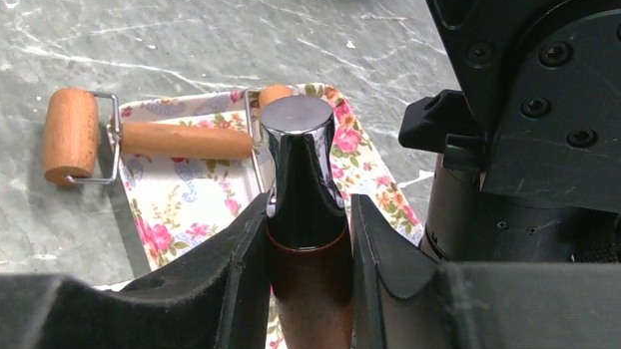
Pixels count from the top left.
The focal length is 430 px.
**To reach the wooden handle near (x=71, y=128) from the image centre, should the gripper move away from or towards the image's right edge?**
Away from.

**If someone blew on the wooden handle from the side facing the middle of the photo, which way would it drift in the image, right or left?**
Left.

